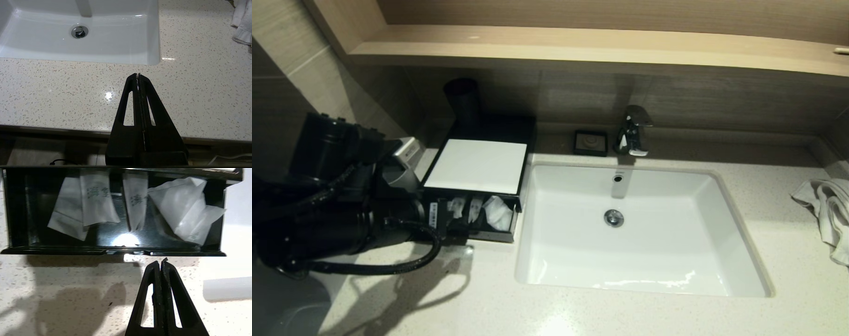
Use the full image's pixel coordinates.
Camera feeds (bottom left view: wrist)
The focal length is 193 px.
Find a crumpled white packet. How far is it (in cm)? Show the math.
Location: (190, 213)
Opposite edges: (172, 181), (207, 234)
Size in the image = √((207 − 172)² + (234 − 181)²) = 64 px
True size ≈ 6.7 cm
Depth = focal length × true size ÷ size in the image = 193 × 6.7 ÷ 64 = 20.2 cm
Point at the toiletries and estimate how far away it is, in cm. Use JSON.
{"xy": [96, 198], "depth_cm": 18.3}
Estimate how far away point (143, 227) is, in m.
0.218
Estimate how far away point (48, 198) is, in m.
0.199
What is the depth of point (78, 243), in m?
0.212
